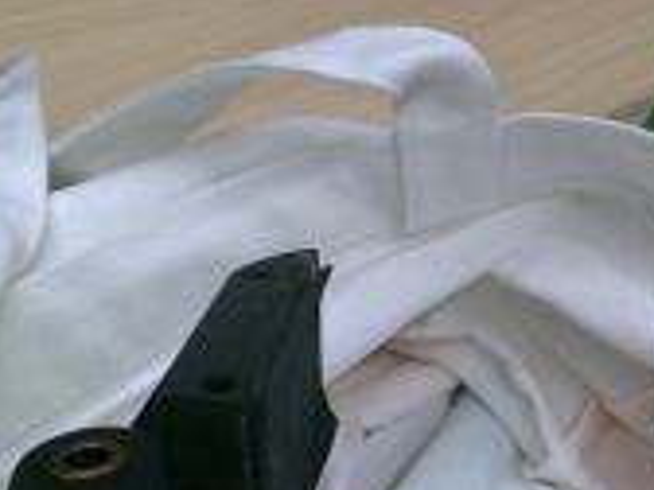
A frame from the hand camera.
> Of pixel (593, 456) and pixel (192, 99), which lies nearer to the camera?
pixel (192, 99)
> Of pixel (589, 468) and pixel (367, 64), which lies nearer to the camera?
pixel (367, 64)
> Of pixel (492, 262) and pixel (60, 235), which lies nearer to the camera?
pixel (60, 235)
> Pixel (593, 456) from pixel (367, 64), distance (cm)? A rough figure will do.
13 cm
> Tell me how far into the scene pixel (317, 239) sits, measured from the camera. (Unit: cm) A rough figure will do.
20 cm
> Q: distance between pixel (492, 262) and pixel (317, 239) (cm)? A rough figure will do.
5 cm
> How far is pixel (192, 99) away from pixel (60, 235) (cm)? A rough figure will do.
4 cm
